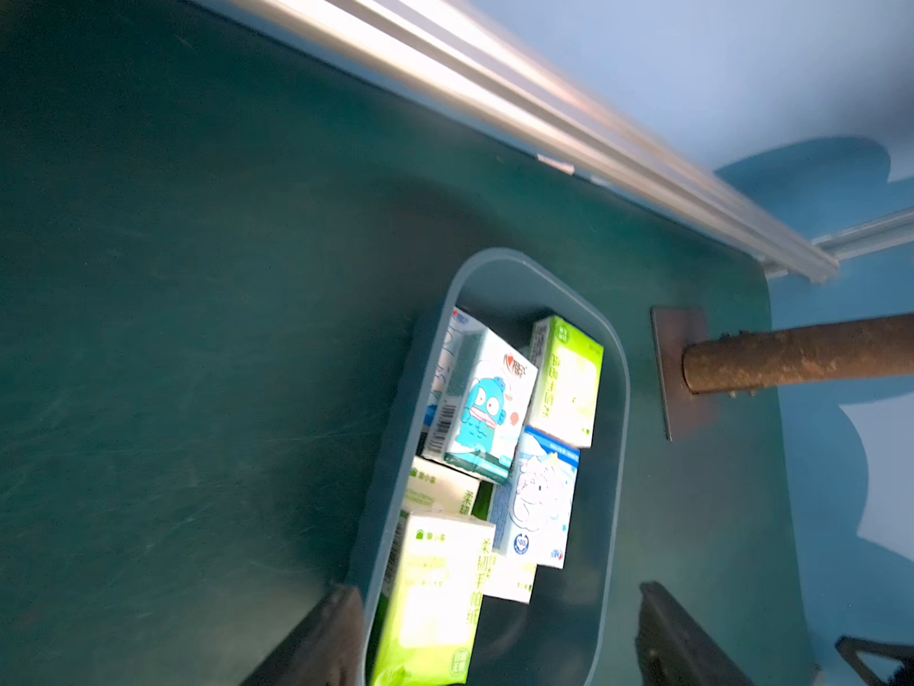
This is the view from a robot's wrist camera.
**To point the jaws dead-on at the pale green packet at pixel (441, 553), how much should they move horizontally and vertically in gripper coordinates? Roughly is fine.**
0.03 m left and 0.08 m down.

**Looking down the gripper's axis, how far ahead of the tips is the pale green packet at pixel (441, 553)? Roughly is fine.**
Approx. 0.07 m.

